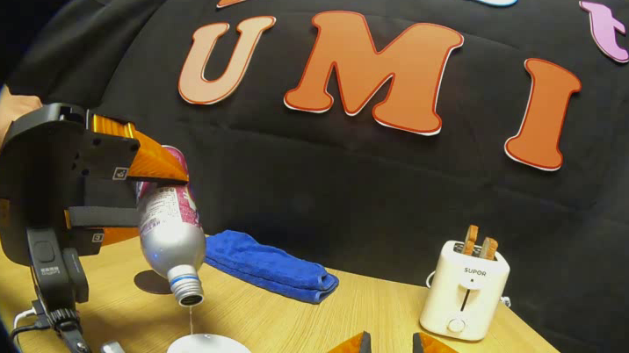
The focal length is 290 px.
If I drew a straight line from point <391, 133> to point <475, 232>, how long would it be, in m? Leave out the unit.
0.296
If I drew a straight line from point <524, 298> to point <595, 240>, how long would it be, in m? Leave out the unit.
0.248
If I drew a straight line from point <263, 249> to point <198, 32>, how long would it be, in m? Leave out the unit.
0.757
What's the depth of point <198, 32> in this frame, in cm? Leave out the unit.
72.1
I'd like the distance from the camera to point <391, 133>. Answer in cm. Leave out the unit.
58.8
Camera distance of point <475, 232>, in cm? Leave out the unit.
43.4
